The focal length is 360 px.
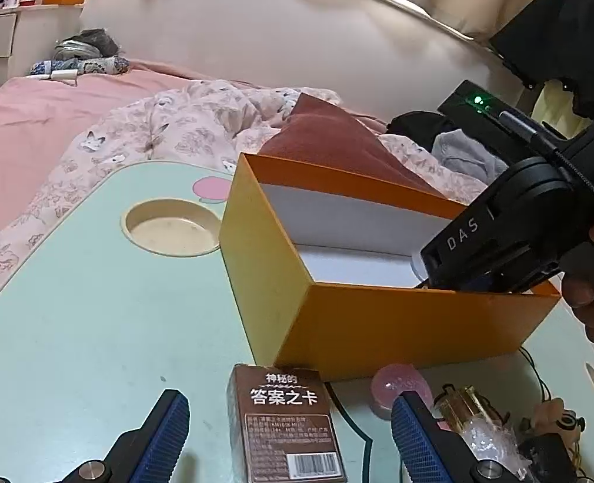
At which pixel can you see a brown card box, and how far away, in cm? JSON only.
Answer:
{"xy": [284, 434], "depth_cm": 12.3}

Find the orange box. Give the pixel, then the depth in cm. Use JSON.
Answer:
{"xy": [379, 328], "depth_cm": 15.8}

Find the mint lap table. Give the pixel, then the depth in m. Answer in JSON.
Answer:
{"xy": [55, 351], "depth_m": 0.137}

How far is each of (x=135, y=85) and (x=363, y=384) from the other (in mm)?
1244

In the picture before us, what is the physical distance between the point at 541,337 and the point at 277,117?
34.43 inches

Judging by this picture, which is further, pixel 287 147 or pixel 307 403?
pixel 287 147

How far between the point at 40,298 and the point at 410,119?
135.3cm

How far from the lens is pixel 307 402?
0.457 feet

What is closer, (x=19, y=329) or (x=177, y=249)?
(x=19, y=329)

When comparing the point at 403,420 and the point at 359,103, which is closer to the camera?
the point at 403,420

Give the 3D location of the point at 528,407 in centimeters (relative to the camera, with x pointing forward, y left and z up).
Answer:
(21.2, -17.9, -11.7)

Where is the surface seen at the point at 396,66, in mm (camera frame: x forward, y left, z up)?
(1273, -384, 699)

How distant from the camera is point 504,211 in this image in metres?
0.138

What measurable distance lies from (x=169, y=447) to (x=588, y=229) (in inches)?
7.56

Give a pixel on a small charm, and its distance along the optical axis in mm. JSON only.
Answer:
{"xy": [561, 422], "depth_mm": 165}

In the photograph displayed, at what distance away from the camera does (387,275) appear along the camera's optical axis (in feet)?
0.940

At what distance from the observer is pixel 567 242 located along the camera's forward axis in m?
0.140

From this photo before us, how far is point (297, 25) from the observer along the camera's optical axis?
1210 mm

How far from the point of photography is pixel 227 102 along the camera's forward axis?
808mm

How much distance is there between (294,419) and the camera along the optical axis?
0.427 ft

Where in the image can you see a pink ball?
(393, 384)

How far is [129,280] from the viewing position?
0.194 metres
